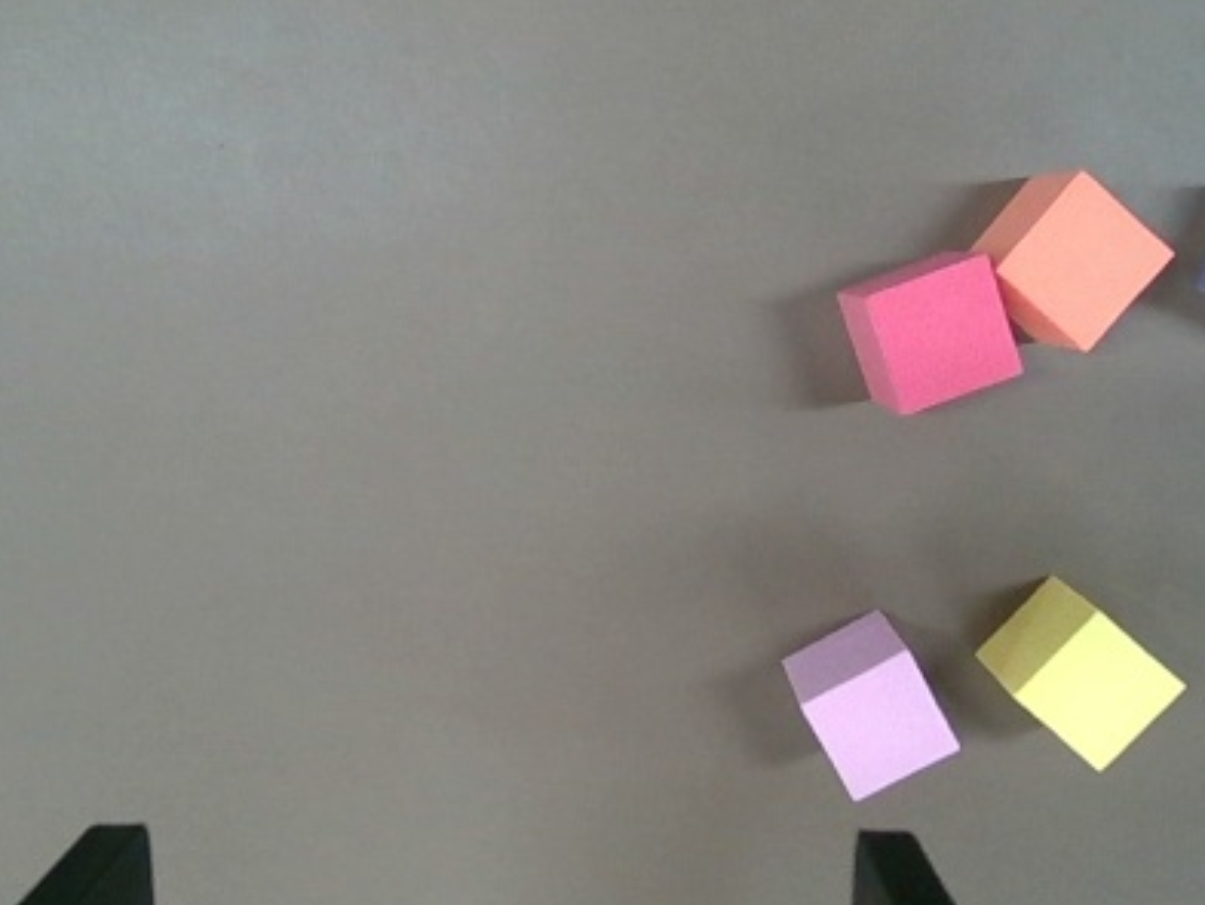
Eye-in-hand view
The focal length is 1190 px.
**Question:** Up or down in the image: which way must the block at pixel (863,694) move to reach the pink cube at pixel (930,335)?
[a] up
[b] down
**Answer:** a

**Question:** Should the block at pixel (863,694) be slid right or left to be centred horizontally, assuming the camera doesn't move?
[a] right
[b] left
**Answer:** b

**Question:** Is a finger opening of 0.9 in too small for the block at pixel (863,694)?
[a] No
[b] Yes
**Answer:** b

